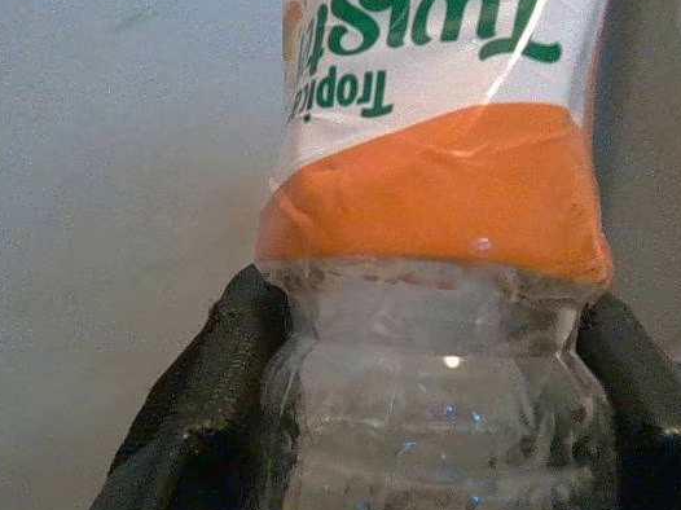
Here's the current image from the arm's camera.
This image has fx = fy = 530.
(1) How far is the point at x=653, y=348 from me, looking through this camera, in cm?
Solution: 6.5cm.
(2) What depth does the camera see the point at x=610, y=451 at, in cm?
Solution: 6.3cm.
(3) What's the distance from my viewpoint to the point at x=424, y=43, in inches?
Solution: 2.5in.
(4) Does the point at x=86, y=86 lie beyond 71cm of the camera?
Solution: No.
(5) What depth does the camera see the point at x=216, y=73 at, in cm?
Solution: 36.2cm.
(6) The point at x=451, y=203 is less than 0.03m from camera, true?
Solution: No.
